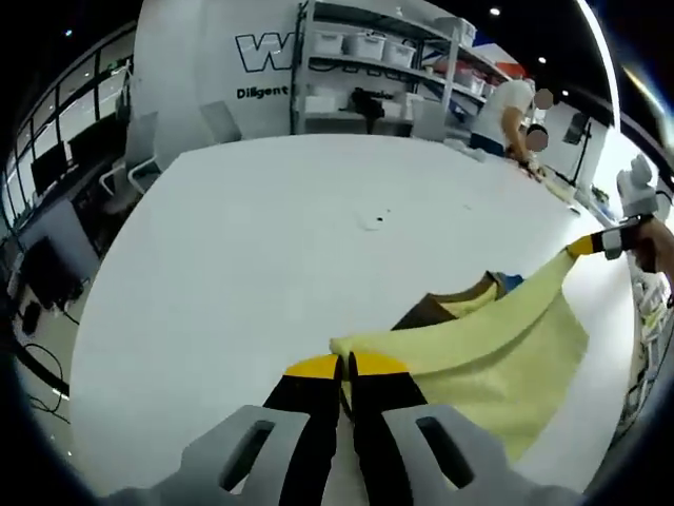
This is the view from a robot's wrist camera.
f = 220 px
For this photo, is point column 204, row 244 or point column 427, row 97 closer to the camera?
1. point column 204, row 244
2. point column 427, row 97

1

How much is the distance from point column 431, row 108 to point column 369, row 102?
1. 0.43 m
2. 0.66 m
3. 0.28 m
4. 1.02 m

2

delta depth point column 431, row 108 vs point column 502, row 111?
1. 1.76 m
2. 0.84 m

2

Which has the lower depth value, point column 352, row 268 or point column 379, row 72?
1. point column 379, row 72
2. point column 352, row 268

2

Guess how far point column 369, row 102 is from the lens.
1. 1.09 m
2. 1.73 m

2

